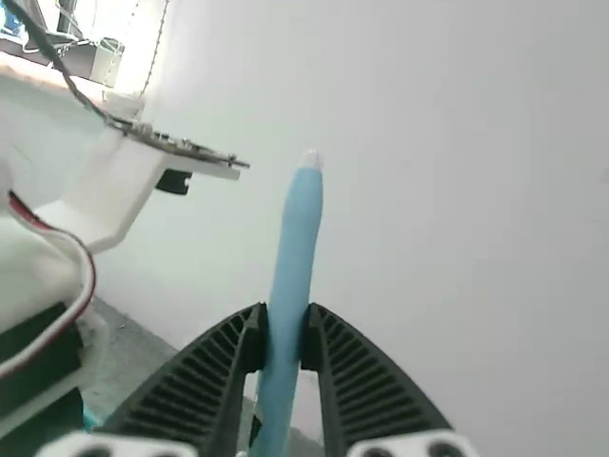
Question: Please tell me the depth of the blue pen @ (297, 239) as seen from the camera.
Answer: ~4.9in

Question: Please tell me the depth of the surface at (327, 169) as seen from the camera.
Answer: ~18.3in

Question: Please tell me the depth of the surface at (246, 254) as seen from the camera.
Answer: ~20.4in

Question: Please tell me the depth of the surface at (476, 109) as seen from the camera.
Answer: ~15.5in

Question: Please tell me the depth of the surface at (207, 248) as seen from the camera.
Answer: ~21.0in

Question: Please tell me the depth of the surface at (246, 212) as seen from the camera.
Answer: ~20.1in

